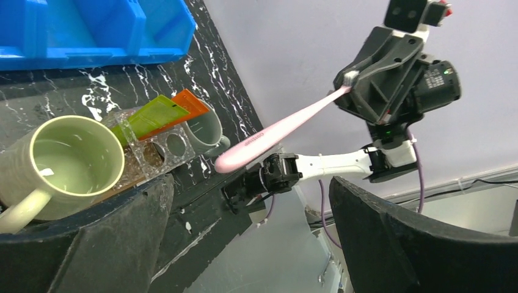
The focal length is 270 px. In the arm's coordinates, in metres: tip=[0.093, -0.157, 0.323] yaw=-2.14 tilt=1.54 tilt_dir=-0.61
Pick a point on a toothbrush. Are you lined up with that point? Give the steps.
Toothbrush: pixel (242, 154)
Going straight down, the gripper lands at: (31, 260)
Offset right in the image ≈ -0.011 m (measured in the arm's xy plane; from this camera angle, the point appears right of the landing spot)
Offset up in the image ≈ 0.010 m
Image right, in the arm's axes = (cos(yaw), sin(yaw)) = (cos(-2.14), sin(-2.14)) = (-0.539, -0.842)
Image up, in the arm's axes = (-sin(yaw), cos(yaw)) = (0.842, -0.539)
Move = offset right · image right + offset up · image up = -0.011 · (-0.539, -0.842) + 0.010 · (0.842, -0.539) = (0.014, 0.004) m
Target = tip + move = (0.093, -0.157) + (0.014, 0.004) = (0.107, -0.153) m
Length of the move = √(0.014² + 0.004²) = 0.015 m
Lined up (within 0.02 m)? 0.015 < 0.02, so yes
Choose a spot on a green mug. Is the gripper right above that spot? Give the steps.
Green mug: pixel (62, 165)
Going straight down, the gripper lands at: (31, 260)
Offset right in the image ≈ -0.026 m (measured in the arm's xy plane; from this camera angle, the point appears right of the landing spot)
Offset up in the image ≈ 0.102 m
Image right, in the arm's axes = (cos(yaw), sin(yaw)) = (cos(-2.14), sin(-2.14)) = (-0.539, -0.842)
Image up, in the arm's axes = (-sin(yaw), cos(yaw)) = (0.842, -0.539)
Move = offset right · image right + offset up · image up = -0.026 · (-0.539, -0.842) + 0.102 · (0.842, -0.539) = (0.100, -0.033) m
Target = tip + move = (0.093, -0.157) + (0.100, -0.033) = (0.193, -0.190) m
Length of the move = √(0.100² + (-0.033)²) = 0.105 m
Lined up (within 0.02 m)? 0.105 ≥ 0.02, so no
